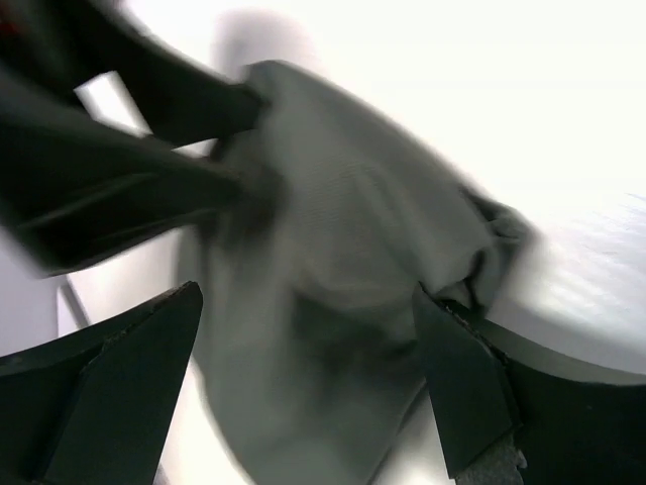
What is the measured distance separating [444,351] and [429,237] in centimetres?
4.2

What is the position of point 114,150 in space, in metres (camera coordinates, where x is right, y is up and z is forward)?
(-0.074, 0.035, 0.139)

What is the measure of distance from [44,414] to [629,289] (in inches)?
5.75

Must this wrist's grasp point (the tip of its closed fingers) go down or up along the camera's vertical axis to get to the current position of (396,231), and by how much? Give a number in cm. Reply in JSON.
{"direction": "up", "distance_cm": 2.3}

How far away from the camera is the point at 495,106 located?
0.449ft

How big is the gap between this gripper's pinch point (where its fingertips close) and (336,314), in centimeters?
3.6

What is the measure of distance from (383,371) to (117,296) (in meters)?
0.41

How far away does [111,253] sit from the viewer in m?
0.16

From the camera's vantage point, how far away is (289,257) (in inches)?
7.90

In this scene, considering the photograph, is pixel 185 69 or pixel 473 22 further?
pixel 185 69

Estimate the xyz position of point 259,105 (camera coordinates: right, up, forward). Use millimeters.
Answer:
(-35, 79, 217)

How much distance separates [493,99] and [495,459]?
114mm

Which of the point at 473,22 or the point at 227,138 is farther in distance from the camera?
the point at 227,138

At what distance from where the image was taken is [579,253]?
0.402ft

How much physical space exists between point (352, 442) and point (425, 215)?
10.9 centimetres

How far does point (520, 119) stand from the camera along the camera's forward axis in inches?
5.18

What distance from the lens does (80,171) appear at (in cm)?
14.1

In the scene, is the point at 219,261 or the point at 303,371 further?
the point at 219,261

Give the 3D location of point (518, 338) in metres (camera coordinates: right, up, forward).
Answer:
(0.046, -0.021, 0.093)

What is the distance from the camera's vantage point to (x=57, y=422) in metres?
0.07

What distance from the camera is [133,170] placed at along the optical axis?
144 millimetres

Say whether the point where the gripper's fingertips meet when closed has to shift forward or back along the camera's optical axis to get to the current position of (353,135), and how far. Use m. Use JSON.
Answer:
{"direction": "forward", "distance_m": 0.023}

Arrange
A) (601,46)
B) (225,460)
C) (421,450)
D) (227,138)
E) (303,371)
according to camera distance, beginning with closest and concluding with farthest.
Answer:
(601,46) < (421,450) < (303,371) < (227,138) < (225,460)

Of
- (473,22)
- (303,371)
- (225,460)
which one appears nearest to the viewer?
(473,22)

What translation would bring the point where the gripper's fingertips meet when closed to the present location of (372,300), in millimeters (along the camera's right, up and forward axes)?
(27, -5, 16)

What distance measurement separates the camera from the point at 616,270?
0.12m

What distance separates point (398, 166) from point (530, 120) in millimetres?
48
